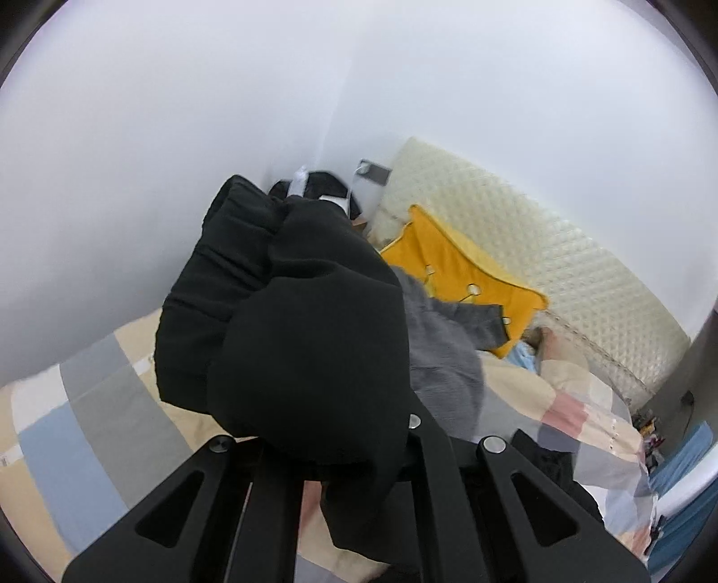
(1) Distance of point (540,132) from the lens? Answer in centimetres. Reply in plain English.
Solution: Roughly 78.1 centimeters from the viewpoint.
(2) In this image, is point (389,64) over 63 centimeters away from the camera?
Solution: yep
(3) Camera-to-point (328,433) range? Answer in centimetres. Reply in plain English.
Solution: 6.2 centimeters or so.
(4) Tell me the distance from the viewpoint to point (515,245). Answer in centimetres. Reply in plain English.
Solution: It's 91.7 centimeters away.
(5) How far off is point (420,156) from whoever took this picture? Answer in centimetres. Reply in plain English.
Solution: I'd estimate 99.6 centimeters.
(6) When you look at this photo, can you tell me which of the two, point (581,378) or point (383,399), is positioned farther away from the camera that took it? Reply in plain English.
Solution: My answer is point (581,378).
